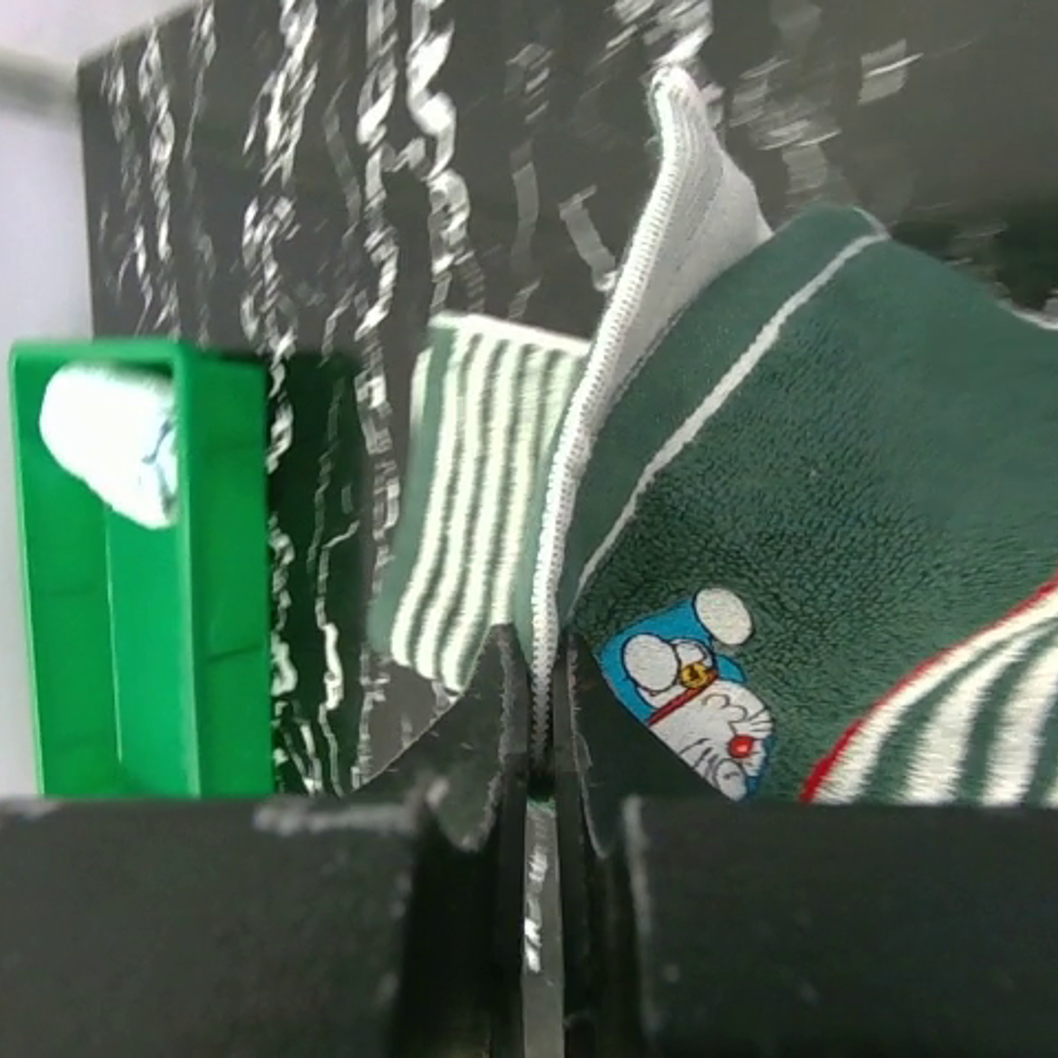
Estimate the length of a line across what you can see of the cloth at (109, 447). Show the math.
True span: about 8.6 cm
Edge pixels: (109, 366), (109, 505)
Apparent span = 505 - 366 = 139 px
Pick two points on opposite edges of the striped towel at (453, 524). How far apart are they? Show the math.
True span: about 18.7 cm
Edge pixels: (411, 669), (511, 324)
Apparent span = sqrt((511 - 411)^2 + (669 - 324)^2) = 359 px
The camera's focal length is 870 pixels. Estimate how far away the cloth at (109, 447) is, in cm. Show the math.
Distance = focal length * true span / apparent span = 870 * 8.6 / 139 = 53.8 cm
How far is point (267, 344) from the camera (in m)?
0.518
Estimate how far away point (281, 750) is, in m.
0.555
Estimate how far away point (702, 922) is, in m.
0.031
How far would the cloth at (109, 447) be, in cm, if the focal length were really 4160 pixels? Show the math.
Distance = focal length * true span / apparent span = 4160 * 8.6 / 139 = 257.4 cm
